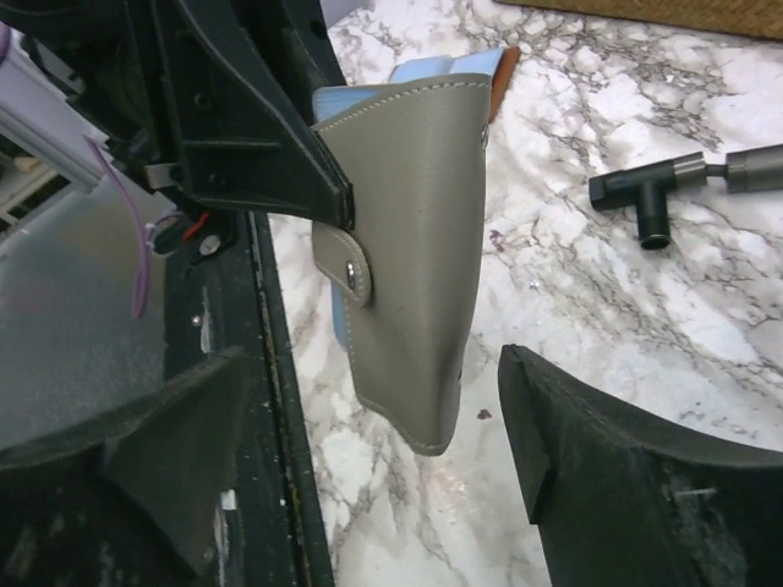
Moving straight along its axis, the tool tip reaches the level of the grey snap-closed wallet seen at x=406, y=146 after 0.03 m.
